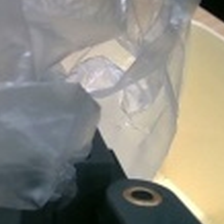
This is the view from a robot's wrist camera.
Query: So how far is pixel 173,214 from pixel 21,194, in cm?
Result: 2.5 centimeters
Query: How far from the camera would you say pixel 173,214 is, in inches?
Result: 3.0 inches
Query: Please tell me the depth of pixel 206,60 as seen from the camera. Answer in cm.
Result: 35.7 centimeters
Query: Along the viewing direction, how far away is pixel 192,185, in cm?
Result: 40.4 centimeters
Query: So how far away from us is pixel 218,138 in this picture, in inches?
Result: 14.8 inches
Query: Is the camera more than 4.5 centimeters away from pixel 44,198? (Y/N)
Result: Y
